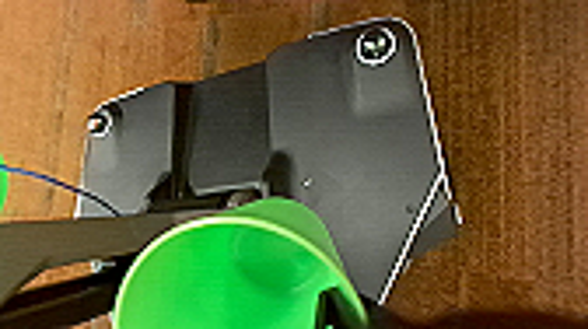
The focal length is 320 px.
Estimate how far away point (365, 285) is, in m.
0.39
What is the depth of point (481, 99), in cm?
64.9
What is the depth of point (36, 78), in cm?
119.4
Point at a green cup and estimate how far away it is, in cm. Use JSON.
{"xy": [236, 271], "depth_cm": 17.5}
